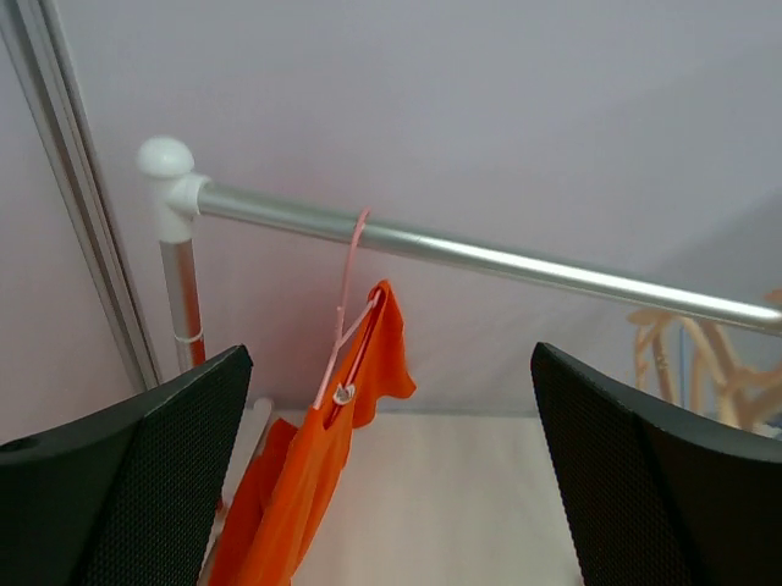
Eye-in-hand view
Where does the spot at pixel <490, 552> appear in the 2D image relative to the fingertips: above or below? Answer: below
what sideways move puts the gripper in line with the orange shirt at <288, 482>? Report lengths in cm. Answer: left by 6.4 cm
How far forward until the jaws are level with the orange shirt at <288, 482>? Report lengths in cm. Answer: roughly 1.7 cm
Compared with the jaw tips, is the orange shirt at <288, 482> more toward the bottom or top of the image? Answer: bottom
